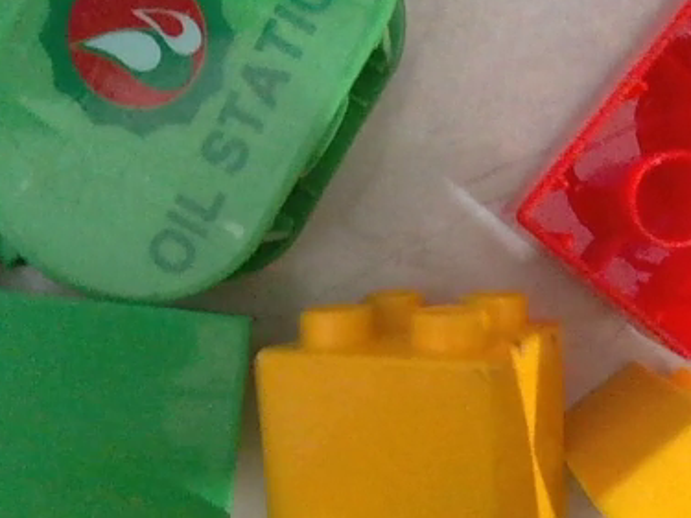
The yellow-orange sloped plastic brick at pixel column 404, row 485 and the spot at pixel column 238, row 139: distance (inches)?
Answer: Approximately 2 in
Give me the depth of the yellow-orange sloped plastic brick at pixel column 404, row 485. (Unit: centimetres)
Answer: Approximately 9 cm
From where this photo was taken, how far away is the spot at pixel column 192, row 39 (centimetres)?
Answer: Approximately 9 cm
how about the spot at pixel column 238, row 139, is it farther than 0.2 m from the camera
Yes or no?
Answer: No
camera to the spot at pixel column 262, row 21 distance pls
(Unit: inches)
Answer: Approximately 3 in
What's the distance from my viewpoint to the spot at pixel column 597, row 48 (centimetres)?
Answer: Approximately 11 cm
